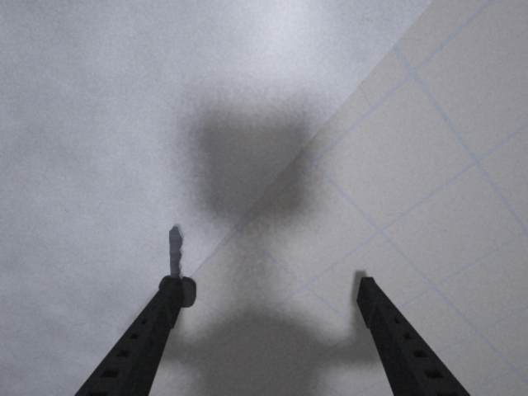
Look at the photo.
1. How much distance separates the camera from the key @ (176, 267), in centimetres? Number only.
12.2
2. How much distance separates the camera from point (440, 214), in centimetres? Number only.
11.2
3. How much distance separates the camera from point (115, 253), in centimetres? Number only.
12.2
